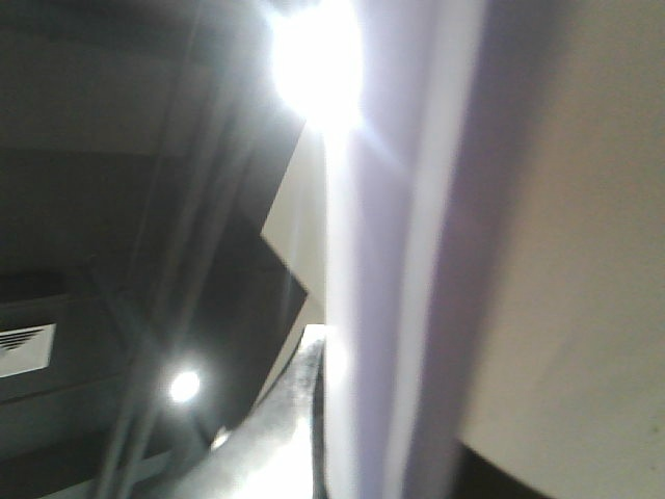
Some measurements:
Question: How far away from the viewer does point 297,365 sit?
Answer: around 9.4 cm

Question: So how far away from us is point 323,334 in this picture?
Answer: around 11.3 cm

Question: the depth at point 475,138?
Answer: around 22.8 cm

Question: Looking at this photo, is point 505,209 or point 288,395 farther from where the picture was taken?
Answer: point 505,209

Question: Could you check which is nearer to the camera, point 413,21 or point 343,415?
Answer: point 343,415

